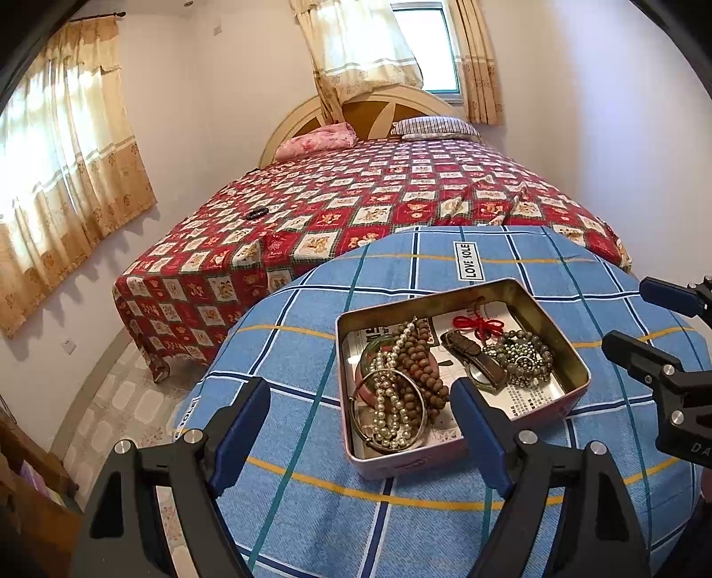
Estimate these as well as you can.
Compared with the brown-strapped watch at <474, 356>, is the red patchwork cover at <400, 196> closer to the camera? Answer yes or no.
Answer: No.
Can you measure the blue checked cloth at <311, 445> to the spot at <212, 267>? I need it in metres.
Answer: 0.536 m.
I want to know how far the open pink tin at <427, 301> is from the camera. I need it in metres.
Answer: 0.274 m.
